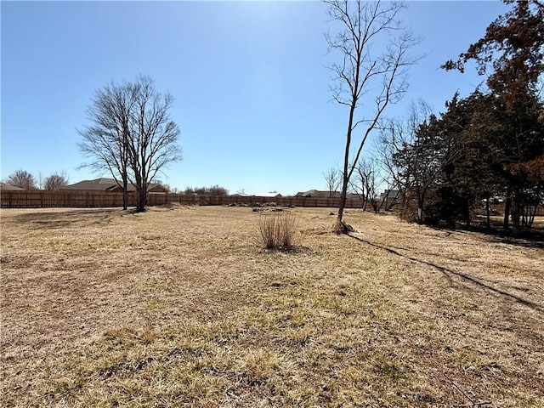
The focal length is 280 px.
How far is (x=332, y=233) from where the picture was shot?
907cm

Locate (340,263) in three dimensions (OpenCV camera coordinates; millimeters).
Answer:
(1262, 1105, 5184)

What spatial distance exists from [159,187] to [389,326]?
44.9 meters

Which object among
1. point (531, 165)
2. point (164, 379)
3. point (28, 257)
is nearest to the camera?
point (164, 379)

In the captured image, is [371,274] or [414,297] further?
[371,274]

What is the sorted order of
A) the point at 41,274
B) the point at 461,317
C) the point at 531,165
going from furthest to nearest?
the point at 531,165 → the point at 41,274 → the point at 461,317

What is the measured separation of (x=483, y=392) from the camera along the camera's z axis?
182 centimetres

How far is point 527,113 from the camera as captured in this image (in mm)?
8625

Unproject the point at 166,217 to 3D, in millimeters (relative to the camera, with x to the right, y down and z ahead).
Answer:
(-5626, 700, 14945)

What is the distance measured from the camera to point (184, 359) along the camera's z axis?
210 centimetres

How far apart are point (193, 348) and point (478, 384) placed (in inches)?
80.7

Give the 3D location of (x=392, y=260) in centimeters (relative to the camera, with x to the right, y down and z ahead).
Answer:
(239, 113, 560)

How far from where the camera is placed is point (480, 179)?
33.2ft

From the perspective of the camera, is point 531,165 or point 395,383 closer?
point 395,383

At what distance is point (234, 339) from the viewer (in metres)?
2.42

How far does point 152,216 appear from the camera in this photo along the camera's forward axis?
602 inches

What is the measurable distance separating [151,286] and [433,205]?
12.8 metres

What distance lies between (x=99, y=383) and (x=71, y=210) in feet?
77.1

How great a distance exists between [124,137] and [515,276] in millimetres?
22737

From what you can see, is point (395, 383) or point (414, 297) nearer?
point (395, 383)

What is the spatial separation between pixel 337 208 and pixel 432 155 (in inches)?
713

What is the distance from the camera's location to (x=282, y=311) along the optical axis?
3.00m

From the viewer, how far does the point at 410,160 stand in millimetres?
16672
